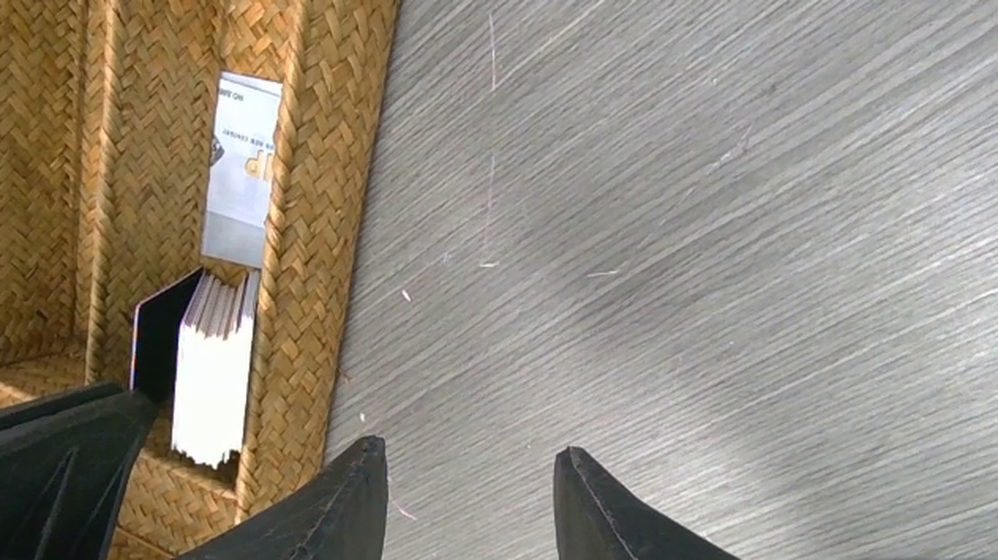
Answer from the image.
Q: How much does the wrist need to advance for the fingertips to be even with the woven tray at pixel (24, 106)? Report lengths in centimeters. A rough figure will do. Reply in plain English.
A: Around 21 centimeters to go.
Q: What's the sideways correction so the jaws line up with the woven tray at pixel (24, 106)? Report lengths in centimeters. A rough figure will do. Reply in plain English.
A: Roughly 21 centimeters to the left for the woven tray at pixel (24, 106).
